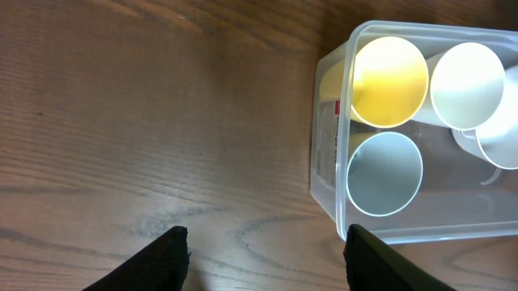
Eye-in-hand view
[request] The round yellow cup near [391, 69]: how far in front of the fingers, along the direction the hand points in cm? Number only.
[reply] 19.5
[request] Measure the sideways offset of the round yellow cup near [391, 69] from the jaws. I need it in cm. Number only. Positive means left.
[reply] -12.8
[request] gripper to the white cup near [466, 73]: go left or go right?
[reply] right
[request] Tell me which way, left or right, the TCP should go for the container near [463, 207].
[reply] right
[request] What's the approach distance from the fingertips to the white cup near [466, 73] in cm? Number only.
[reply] 17.5
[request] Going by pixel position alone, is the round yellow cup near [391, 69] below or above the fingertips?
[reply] above
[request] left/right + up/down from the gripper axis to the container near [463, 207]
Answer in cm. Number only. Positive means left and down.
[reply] (-28.5, 16.7)
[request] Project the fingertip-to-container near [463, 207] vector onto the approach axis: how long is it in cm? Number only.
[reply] 22.2
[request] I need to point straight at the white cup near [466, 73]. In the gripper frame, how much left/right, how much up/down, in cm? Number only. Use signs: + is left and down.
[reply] (-18.9, -2.7)
